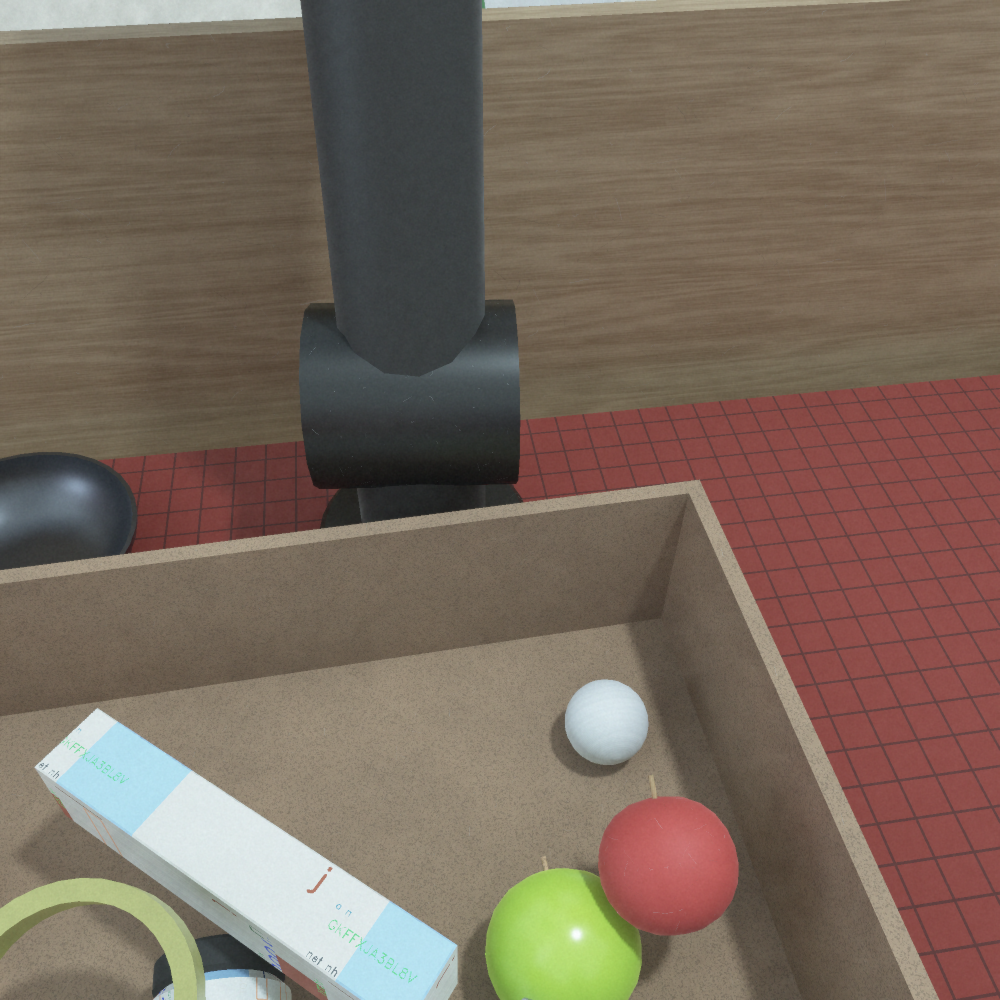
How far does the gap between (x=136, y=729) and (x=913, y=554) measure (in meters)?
0.519

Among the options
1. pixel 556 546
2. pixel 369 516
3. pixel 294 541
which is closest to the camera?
pixel 294 541

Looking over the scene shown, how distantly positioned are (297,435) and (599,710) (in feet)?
1.244

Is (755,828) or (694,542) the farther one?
(694,542)

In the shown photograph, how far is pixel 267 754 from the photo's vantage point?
1.777 feet

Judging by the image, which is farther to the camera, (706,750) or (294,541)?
(706,750)

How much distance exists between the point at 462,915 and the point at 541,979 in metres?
0.087

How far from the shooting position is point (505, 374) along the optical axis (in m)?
0.493

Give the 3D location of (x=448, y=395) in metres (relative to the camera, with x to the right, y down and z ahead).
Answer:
(-0.027, -0.055, 0.493)

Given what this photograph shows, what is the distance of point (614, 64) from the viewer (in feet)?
1.935

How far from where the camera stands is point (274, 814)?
1.696 ft

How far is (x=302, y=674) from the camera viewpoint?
57.9cm

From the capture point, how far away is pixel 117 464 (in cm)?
70.7

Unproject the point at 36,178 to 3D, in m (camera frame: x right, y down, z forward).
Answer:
(-0.289, -0.201, 0.588)

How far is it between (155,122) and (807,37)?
1.344 ft

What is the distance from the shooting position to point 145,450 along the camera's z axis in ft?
2.491

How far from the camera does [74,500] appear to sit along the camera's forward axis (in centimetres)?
66.1

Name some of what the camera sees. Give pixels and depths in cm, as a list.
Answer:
- ball (606, 722): 50.9 cm
